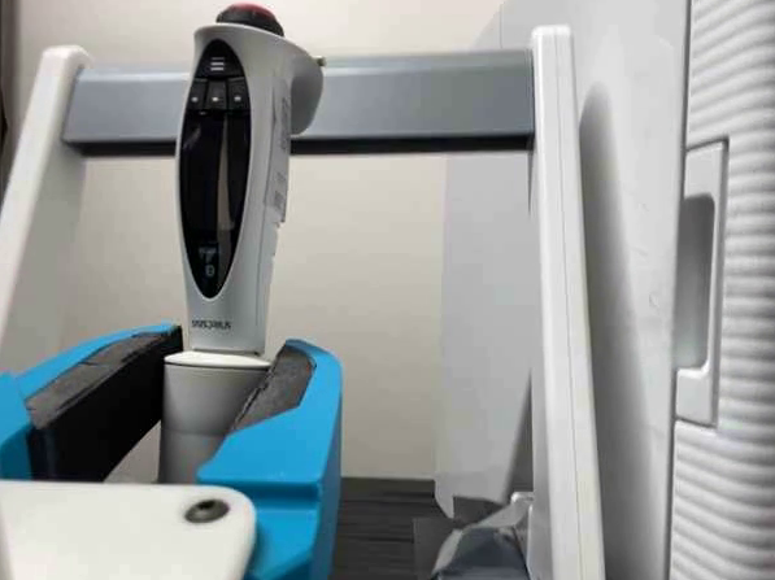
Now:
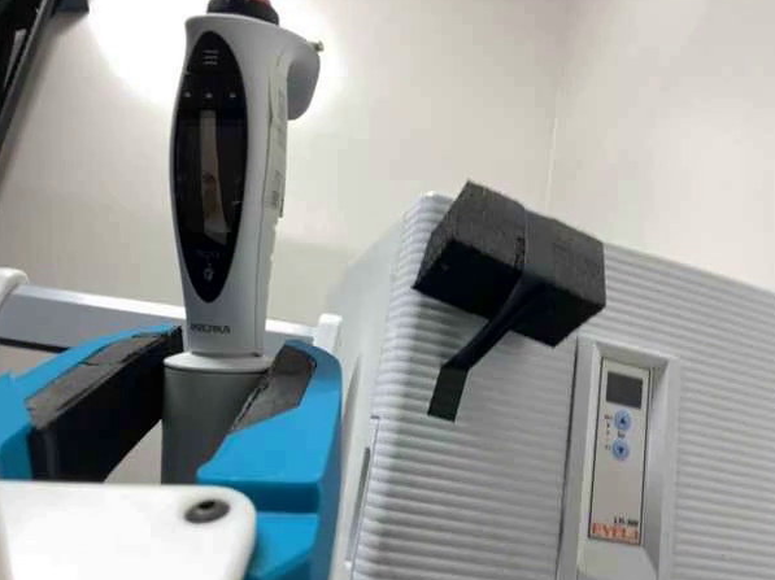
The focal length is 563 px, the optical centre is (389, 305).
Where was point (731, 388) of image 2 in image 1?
out of view
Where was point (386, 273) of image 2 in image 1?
out of view
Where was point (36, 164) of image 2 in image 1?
[47, 11]
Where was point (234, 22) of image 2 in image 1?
moved
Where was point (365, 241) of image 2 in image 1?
[447, 38]
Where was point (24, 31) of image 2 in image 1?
out of view
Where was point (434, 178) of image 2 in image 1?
out of view
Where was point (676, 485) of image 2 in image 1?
out of view
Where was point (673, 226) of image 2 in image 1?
out of view
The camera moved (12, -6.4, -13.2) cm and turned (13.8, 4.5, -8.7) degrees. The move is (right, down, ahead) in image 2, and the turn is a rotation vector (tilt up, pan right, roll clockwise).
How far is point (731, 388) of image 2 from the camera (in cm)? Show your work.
In image 1: out of view, so can't triangulate
Depth ≈ 42.6 cm
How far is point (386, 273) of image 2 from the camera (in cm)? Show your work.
In image 1: out of view, so can't triangulate
Depth ≈ 44.0 cm
